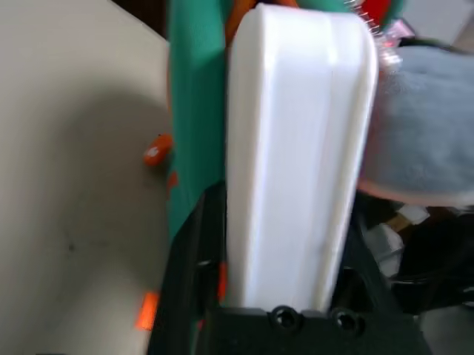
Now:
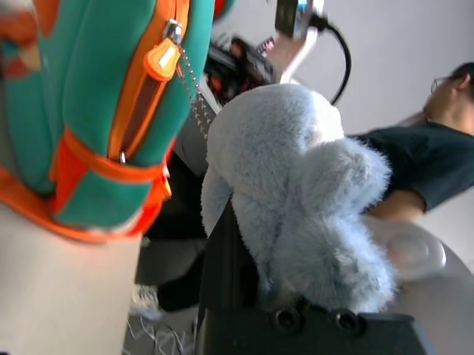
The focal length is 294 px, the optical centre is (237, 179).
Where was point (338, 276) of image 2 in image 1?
moved
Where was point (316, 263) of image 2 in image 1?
moved
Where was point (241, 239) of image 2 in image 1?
moved
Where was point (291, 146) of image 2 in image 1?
moved
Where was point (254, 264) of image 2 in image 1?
moved
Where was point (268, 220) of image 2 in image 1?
moved
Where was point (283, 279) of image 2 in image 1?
moved
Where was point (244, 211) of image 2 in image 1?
moved
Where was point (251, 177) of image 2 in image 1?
moved
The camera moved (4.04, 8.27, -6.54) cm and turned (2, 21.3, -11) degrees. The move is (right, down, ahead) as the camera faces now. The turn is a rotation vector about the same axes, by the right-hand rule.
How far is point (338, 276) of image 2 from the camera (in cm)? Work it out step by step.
Same point in image 1: it moved, so can't triangulate
Depth: about 7.0 cm
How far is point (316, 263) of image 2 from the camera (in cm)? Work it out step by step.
Same point in image 1: it moved, so can't triangulate
Depth: about 7.2 cm
